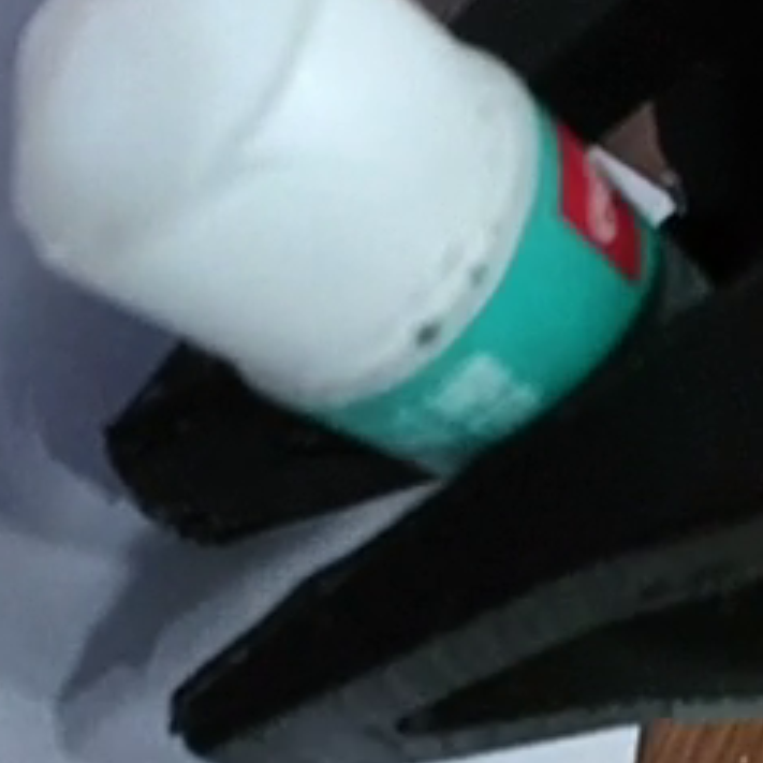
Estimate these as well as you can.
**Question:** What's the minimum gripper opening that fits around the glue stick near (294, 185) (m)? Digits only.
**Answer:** 0.02

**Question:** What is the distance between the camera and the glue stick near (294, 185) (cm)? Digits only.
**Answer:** 5

